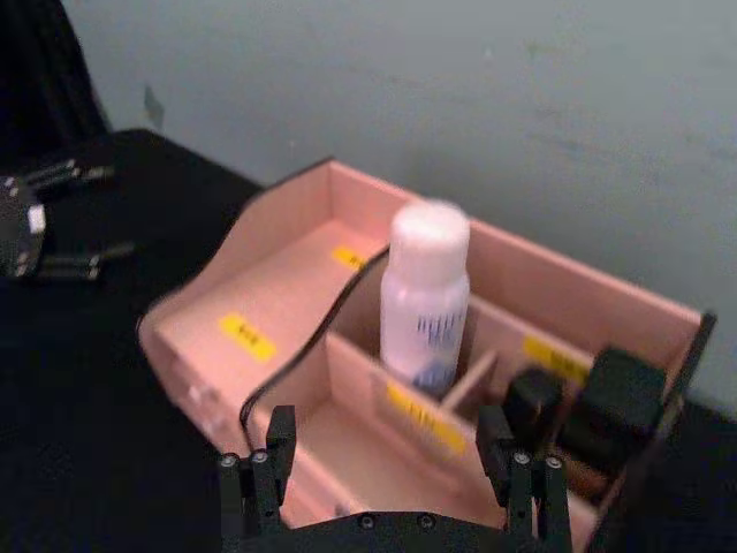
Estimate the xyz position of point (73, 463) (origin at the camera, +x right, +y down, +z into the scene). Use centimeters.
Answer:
(-20.6, 13.2, 31.7)

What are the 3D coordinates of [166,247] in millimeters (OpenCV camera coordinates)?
(-226, -34, 513)

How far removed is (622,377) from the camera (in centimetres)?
18.8

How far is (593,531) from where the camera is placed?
0.584ft

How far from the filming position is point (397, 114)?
0.410m

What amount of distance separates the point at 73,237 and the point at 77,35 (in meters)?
0.466

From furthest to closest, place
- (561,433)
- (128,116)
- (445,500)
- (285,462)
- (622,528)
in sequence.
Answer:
(128,116) → (622,528) → (445,500) → (561,433) → (285,462)

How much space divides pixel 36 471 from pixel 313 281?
0.765ft

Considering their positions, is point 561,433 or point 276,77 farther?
point 276,77

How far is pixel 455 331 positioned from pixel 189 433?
0.736 ft

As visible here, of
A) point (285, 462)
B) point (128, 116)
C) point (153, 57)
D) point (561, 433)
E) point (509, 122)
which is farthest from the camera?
point (128, 116)

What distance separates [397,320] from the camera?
222mm

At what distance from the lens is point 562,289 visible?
10.63 inches

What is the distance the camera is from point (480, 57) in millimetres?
332

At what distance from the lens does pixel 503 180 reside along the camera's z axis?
0.373 meters

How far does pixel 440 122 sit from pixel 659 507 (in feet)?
1.049

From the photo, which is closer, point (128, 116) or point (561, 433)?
point (561, 433)

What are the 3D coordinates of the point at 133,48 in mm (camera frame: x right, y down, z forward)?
(-345, -338, 667)

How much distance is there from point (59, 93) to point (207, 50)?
437 mm

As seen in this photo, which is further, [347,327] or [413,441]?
[347,327]

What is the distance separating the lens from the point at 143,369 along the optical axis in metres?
0.379

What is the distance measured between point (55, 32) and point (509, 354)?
35.55 inches

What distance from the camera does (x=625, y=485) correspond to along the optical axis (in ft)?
0.579
